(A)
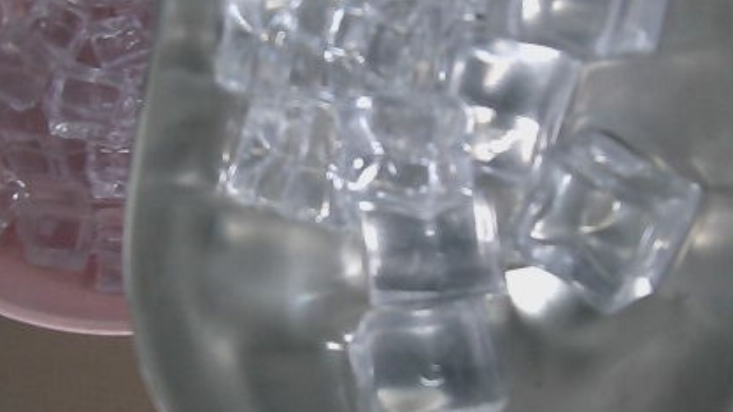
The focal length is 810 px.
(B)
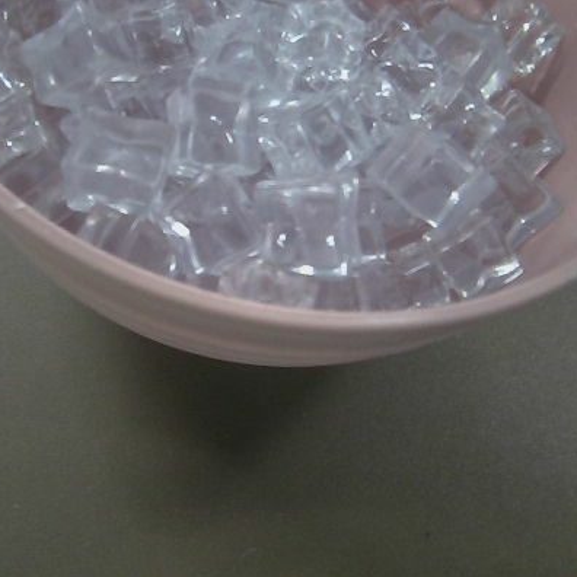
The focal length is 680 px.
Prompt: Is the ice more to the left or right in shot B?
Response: left

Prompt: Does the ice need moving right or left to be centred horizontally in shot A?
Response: left

